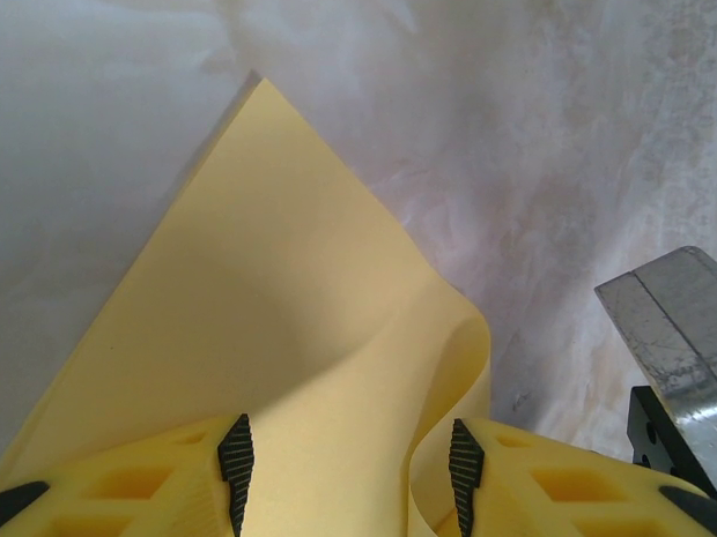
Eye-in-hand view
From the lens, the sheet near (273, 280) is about 10 centimeters away.
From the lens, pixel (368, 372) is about 12 centimeters away.
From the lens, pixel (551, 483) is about 7 centimeters away.
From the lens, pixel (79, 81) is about 7 centimeters away.
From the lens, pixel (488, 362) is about 16 centimeters away.
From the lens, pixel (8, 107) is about 6 centimeters away.
